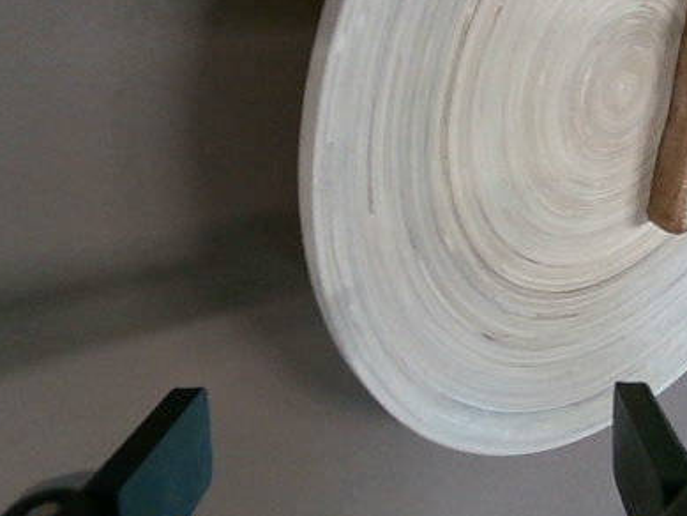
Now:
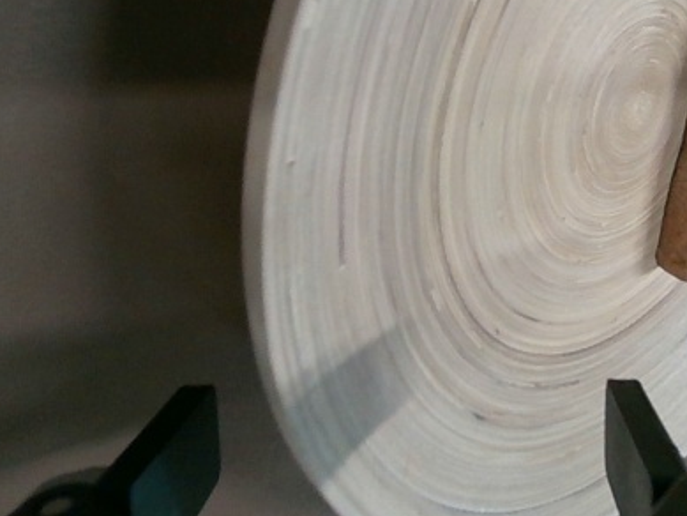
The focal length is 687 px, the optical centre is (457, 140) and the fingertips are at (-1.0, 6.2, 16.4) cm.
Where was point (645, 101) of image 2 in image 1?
[630, 81]
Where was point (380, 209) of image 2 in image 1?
[400, 173]
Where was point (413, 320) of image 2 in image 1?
[430, 257]
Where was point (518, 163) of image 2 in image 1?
[515, 135]
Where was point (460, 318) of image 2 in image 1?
[469, 259]
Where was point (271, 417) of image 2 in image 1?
[323, 323]
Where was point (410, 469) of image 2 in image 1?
[430, 370]
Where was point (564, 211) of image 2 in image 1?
[558, 173]
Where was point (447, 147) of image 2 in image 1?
[454, 125]
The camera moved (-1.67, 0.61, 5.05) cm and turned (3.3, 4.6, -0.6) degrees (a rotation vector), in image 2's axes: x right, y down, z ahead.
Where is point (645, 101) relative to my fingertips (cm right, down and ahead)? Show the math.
In image 1: (630, 81)
Lens distortion: small
With the camera's turn undone = (630, 81) rotated by (-3.3, -4.6, 0.6) degrees = (572, 123)
Parallax in x = 572 - 645 = -73 px
Pixels from centre = 572 - 457 = 115 px
Depth = (focal length * move right - pixels from centre * move ahead) / parallax = (687 * (-1.67) - 115 * 5.05) / (-73) = (-1147.29 - 580.75) / (-73) = -1728.04 / (-73) = 23.7 cm
Right of the camera = (x - centre x) * depth / focal length = (645 - 457) * 23.7 / 687 = 6.5 cm
Down from the camera = (y - centre y) * depth / focal length = (101 - 140) * 23.7 / 687 = -1.3 cm
Offset = (right, down, depth) - fingertips = (6.5, -1.3, 23.7) - (-1.0, 6.2, 16.4) = (7.5, -7.5, 7.3) cm
Between the fingers? no
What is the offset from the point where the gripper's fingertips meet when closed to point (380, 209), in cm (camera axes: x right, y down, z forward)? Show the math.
In image 1: (400, 173)
Lens distortion: small
With the camera's turn undone = (400, 173) rotated by (-3.3, -4.6, 0.6) degrees = (343, 212)
Parallax in x = 343 - 380 = -37 px
Pixels from centre = 343 - 457 = -114 px
Depth = (focal length * move right - pixels from centre * move ahead) / parallax = (687 * (-1.67) - (-114) * 5.05) / (-37) = (-1147.29 - (-575.7)) / (-37) = -571.59 / (-37) = 15.4 cm
Right of the camera = (x - centre x) * depth / focal length = (380 - 457) * 15.4 / 687 = -1.7 cm
Down from the camera = (y - centre y) * depth / focal length = (209 - 140) * 15.4 / 687 = 1.5 cm
Offset = (right, down, depth) - fingertips = (-1.7, 1.5, 15.4) - (-1.0, 6.2, 16.4) = (-0.7, -4.7, -1.0) cm
Between the fingers? no
